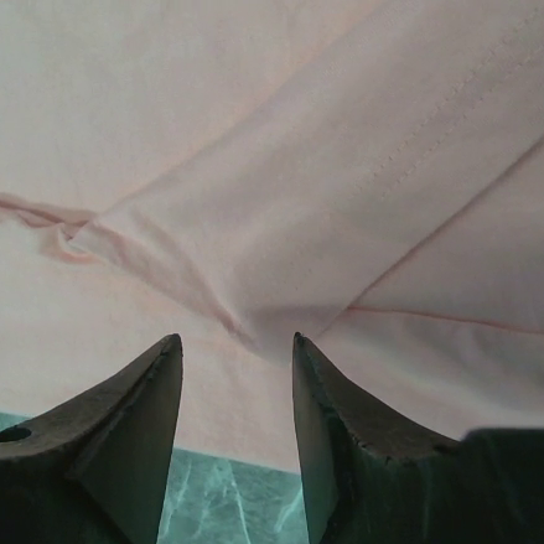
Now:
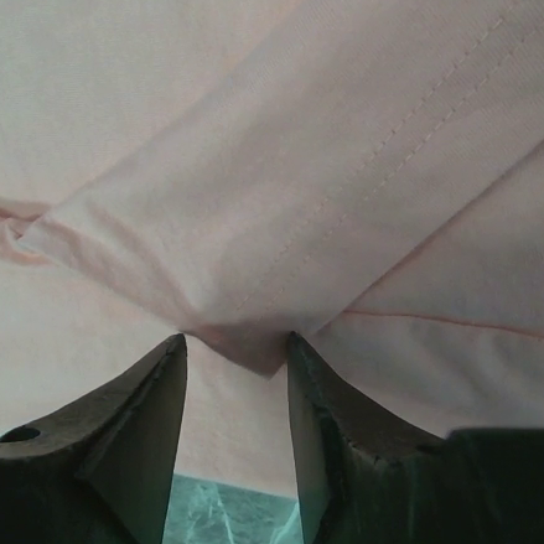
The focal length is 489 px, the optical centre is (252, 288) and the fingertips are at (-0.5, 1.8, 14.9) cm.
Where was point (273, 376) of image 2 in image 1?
[284, 366]
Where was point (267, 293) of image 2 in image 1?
[281, 290]
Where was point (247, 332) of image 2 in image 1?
[263, 325]
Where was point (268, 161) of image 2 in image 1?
[286, 179]
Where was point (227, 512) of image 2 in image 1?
[240, 492]
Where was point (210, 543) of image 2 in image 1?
[222, 522]
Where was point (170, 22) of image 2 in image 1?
[208, 64]
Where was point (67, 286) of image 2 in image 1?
[107, 283]
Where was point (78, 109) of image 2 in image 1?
[126, 132]
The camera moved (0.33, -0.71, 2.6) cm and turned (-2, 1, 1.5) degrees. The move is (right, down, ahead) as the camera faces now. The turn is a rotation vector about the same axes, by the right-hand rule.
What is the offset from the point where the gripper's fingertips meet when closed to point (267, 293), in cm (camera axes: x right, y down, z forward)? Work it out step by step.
In image 1: (281, 290)
Lens distortion: small
Corrected for the turn = (281, 290) rotated by (2, -1, -1.5) degrees = (272, 272)
Disparity in y = 272 - 293 = -21 px
Pixels from centre = 272 - 288 = -16 px
Depth = (focal length * move down - pixels from centre * move ahead) / disparity = (489 * (-0.71) - (-16) * 2.6) / (-21) = (-347.19 - (-41.6)) / (-21) = -305.59 / (-21) = 14.6 cm
Right of the camera = (x - centre x) * depth / focal length = (267 - 252) * 14.6 / 489 = 0.4 cm
Down from the camera = (y - centre y) * depth / focal length = (293 - 288) * 14.6 / 489 = 0.1 cm
From the fingertips = (right, down, depth) - fingertips = (0.4, 0.1, 14.6) - (-0.5, 1.8, 14.9) = (0.9, -1.7, -0.3) cm
Between the fingers? maybe
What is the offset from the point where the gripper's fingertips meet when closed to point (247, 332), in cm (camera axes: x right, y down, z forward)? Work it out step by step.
In image 1: (263, 325)
Lens distortion: small
Corrected for the turn = (263, 325) rotated by (2, -1, -1.5) degrees = (255, 308)
Disparity in y = 308 - 332 = -24 px
Pixels from centre = 308 - 288 = 20 px
Depth = (focal length * move down - pixels from centre * move ahead) / disparity = (489 * (-0.71) - 20 * 2.6) / (-24) = (-347.19 - 52) / (-24) = -399.19 / (-24) = 16.6 cm
Right of the camera = (x - centre x) * depth / focal length = (247 - 252) * 16.6 / 489 = -0.2 cm
Down from the camera = (y - centre y) * depth / focal length = (332 - 288) * 16.6 / 489 = 1.5 cm
From the fingertips = (right, down, depth) - fingertips = (-0.2, 1.5, 16.6) - (-0.5, 1.8, 14.9) = (0.3, -0.3, 1.7) cm
Between the fingers? maybe
